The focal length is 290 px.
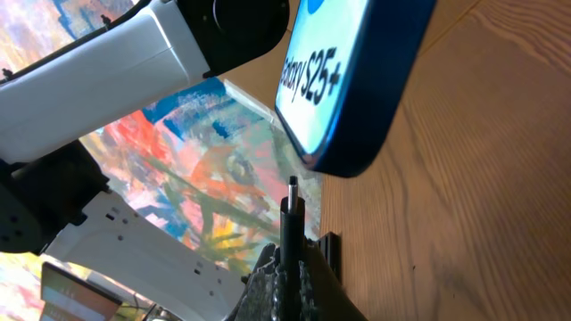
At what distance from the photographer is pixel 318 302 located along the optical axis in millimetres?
58

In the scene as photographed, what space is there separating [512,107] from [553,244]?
190 millimetres

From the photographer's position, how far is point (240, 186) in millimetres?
1035

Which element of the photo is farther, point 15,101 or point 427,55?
point 427,55

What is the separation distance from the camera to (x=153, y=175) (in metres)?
1.08

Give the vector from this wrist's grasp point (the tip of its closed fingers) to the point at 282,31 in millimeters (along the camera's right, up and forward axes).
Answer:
(0, 114, 85)

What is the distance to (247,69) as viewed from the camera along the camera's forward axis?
75.6 cm

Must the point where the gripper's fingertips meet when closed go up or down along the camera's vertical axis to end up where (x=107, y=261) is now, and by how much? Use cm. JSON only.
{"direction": "down", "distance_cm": 6.0}

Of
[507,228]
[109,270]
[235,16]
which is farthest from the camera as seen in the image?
[507,228]

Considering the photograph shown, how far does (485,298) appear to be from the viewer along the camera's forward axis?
10.75 inches

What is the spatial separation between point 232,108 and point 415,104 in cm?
49.8

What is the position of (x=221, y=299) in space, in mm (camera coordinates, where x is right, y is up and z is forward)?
(-67, -154, 317)

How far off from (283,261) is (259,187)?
3.114 ft

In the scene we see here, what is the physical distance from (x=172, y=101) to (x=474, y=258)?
32.49 inches

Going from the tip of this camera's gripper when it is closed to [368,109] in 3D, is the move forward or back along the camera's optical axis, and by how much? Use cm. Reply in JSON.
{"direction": "back", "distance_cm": 5.2}

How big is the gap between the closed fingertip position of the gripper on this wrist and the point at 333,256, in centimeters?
43.3

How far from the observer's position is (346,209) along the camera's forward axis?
566 mm

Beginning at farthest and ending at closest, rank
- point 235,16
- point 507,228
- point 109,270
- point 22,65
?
point 22,65 > point 507,228 > point 109,270 > point 235,16

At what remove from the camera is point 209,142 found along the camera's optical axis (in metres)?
0.94

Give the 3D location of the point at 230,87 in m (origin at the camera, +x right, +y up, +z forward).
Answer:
(-0.144, 0.197, 0.800)

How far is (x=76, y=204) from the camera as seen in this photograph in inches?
10.23

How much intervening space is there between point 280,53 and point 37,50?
2.405 ft

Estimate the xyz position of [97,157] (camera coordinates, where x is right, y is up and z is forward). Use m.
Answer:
(-0.689, 0.006, 1.071)

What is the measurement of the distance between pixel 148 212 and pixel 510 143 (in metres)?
1.25

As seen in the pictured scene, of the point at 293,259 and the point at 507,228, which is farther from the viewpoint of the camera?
the point at 507,228

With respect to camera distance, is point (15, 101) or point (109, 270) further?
point (109, 270)

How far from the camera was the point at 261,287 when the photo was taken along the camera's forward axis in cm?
6.6
